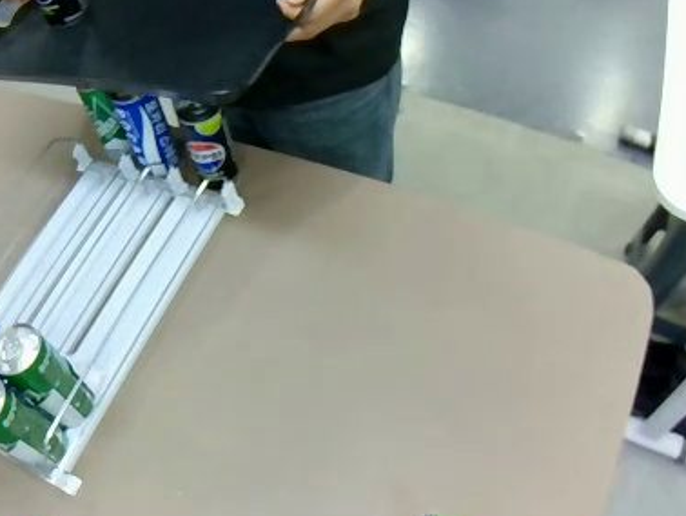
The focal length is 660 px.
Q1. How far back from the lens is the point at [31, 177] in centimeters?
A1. I'd estimate 81.8 centimeters.

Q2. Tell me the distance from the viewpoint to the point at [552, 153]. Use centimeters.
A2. Its depth is about 185.3 centimeters.

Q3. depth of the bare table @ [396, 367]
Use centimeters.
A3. Roughly 63.1 centimeters.

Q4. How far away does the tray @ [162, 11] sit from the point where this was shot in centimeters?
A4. About 59.2 centimeters.

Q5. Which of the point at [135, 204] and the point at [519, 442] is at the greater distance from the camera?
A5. The point at [135, 204] sits farther back.

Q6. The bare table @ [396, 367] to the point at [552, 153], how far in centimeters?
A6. I'd say 140.5 centimeters.

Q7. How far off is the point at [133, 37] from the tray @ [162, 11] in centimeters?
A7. ~4.0 centimeters

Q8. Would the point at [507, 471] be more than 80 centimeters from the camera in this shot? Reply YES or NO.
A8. NO.

